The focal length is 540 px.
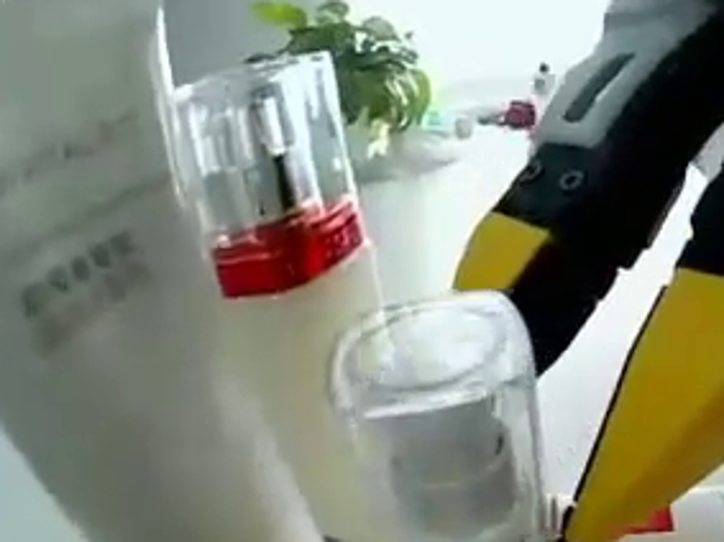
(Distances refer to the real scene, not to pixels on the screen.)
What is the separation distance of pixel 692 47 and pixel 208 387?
4.93 inches

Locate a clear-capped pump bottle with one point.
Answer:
[438,461]

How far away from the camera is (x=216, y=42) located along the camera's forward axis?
2.604 metres

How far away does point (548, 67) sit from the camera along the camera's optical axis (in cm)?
139.7

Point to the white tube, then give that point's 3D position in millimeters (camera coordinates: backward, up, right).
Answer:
[85, 269], at (-72, 2, -41)

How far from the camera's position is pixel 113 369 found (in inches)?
2.88

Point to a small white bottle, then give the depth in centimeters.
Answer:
[702, 538], 11.8 centimeters

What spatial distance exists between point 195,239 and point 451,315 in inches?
1.90

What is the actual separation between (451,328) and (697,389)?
0.117ft

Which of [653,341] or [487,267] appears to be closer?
[653,341]

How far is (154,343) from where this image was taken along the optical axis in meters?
0.080

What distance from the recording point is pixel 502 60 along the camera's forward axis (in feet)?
7.290

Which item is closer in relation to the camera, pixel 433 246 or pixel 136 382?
pixel 136 382

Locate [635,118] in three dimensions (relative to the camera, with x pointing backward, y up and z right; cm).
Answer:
(-10.3, 3.5, 5.7)

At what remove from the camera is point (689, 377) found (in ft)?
0.208

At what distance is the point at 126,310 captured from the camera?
7.7 cm

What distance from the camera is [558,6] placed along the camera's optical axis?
6.683ft

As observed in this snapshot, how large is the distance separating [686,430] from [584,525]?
2.0 centimetres

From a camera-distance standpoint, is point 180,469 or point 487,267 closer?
point 180,469

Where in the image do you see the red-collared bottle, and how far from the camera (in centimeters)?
(280,244), 11.7 centimeters

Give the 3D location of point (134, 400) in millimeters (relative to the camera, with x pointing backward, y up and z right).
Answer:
(-75, -17, -35)
